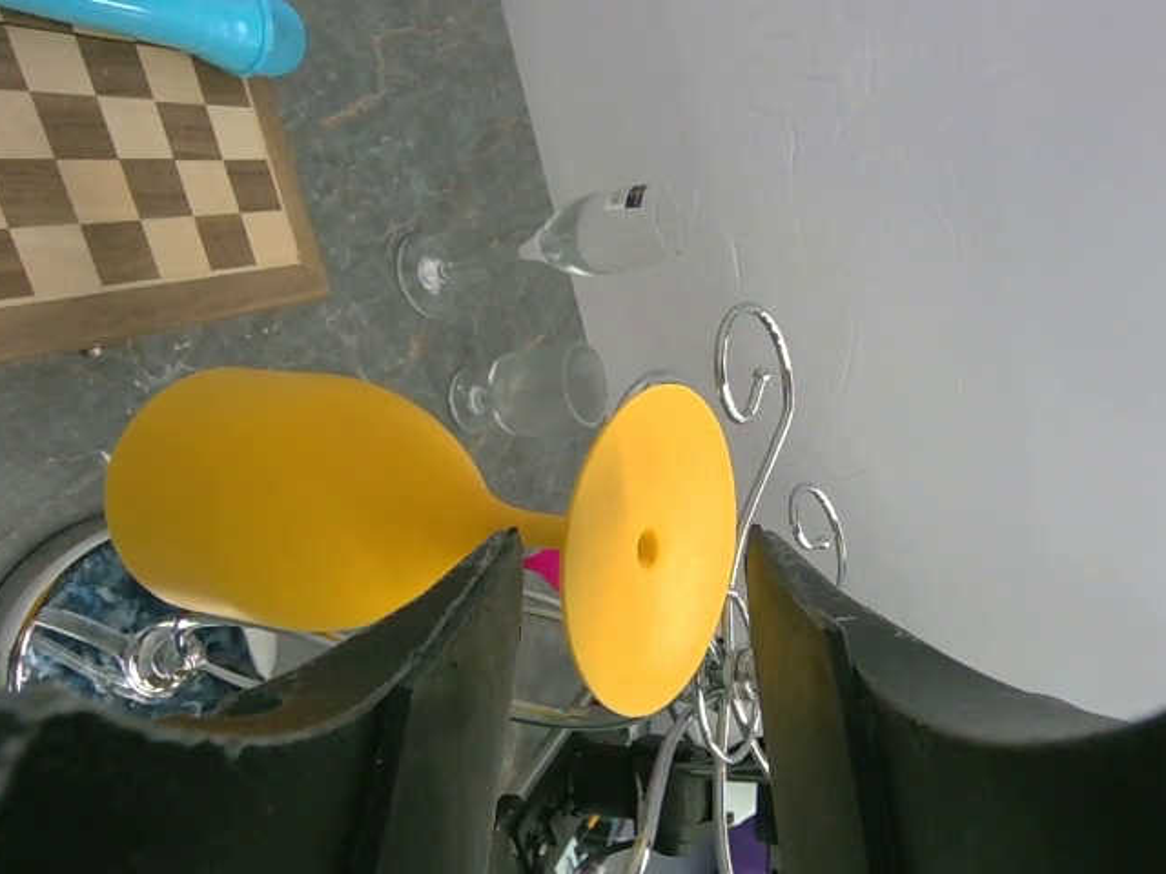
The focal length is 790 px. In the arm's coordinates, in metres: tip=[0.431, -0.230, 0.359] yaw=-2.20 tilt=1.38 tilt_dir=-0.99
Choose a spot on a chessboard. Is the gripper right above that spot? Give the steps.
Chessboard: at (82, 201)
Where the gripper would land: (577, 542)
Gap right in the image ≈ 0.032 m, after correcting for the viewing angle (in raw pixels, the point is left of the landing spot)
Gap up in the image ≈ 0.191 m
Image right, in the arm's axes = (cos(yaw), sin(yaw)) = (cos(-2.20), sin(-2.20)) = (-0.589, -0.808)
Image up, in the arm's axes = (-sin(yaw), cos(yaw)) = (0.808, -0.589)
Move = gap right × image right + gap up × image up = 0.032 × (-0.589, -0.808) + 0.191 × (0.808, -0.589) = (0.135, -0.138) m
Goal = tip + move = (0.431, -0.230) + (0.135, -0.138) = (0.566, -0.368) m
Distance to move = √(0.135² + (-0.138)²) = 0.193 m
Lined up (within 0.02 m)? 0.193 ≥ 0.02, so no
